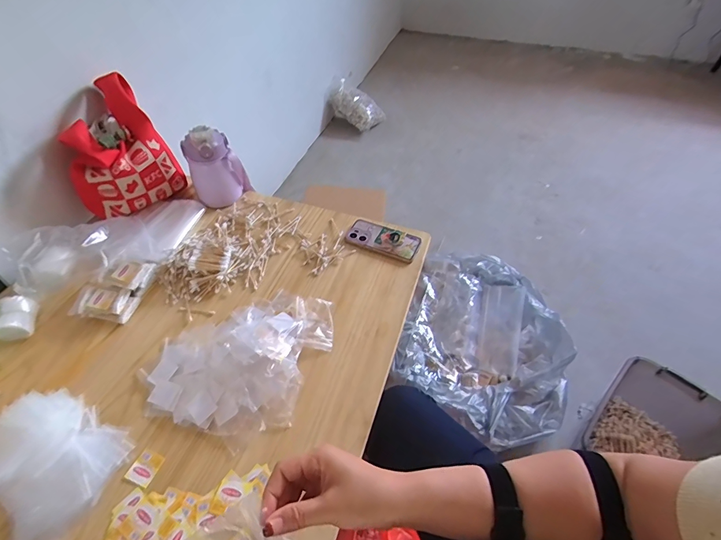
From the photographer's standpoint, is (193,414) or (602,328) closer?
(193,414)

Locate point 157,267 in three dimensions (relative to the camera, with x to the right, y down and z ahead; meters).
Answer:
(-0.416, -0.004, 0.785)

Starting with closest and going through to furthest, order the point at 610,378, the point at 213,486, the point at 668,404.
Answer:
the point at 213,486 → the point at 668,404 → the point at 610,378

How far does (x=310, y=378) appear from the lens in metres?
0.641

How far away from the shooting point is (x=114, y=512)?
0.521 m

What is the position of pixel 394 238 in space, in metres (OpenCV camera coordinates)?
(0.076, -0.069, 0.842)

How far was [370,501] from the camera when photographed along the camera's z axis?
0.334 m

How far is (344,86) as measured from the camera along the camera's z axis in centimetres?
225.0

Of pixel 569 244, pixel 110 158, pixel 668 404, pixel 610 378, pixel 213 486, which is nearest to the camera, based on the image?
pixel 213 486

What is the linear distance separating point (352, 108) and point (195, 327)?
1.904 metres

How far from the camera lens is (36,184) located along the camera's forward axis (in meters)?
0.775

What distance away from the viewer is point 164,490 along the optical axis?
21.20 inches

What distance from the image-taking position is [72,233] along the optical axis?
0.745 meters

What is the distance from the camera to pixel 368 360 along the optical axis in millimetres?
667

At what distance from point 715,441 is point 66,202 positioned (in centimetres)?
164.0

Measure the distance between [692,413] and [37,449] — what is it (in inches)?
55.07

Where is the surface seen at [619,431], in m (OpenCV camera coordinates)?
(0.702, 0.440, 1.040)

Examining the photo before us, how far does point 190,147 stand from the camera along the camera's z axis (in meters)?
0.845

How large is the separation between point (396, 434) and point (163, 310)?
1.594 feet

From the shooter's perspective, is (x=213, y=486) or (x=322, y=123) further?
(x=322, y=123)

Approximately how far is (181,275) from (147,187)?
9.88 inches

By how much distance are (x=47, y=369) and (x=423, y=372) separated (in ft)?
2.760

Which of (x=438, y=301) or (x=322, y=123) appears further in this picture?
(x=322, y=123)
